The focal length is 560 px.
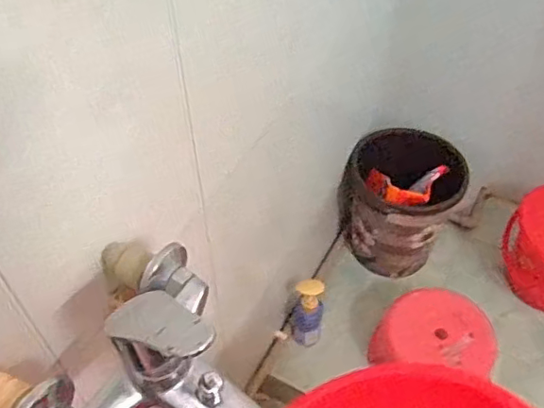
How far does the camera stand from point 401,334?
1.19 metres

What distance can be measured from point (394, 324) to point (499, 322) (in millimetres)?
300

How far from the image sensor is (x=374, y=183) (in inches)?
51.39

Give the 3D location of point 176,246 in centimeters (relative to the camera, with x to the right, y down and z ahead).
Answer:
(-9.0, 4.0, 52.3)

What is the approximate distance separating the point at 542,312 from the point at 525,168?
46.4 centimetres

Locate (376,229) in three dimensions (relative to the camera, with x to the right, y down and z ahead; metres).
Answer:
(0.242, 0.058, 1.295)

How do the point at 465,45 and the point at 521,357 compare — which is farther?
the point at 465,45

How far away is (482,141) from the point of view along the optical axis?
5.248 feet

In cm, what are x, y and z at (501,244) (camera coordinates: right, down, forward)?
(58.4, 10.2, 141.9)

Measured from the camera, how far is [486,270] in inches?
56.35

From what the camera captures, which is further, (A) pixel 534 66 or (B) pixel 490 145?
(B) pixel 490 145

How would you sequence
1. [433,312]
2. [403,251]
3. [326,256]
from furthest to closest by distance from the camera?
[326,256] → [403,251] → [433,312]

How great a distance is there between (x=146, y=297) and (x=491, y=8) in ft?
4.01

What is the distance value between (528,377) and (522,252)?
0.29 metres

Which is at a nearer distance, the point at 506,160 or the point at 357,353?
the point at 357,353

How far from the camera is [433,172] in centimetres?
134.5

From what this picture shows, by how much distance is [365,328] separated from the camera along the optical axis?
4.317 feet

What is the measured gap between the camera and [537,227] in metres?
1.29

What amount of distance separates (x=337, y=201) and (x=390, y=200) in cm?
23.8

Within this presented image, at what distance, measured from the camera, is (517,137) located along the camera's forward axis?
159.7 centimetres

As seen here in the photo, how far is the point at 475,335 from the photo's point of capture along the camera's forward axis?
1.18 m

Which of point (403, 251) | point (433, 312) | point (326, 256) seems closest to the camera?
point (433, 312)

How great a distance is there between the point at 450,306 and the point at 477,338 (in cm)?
8.4
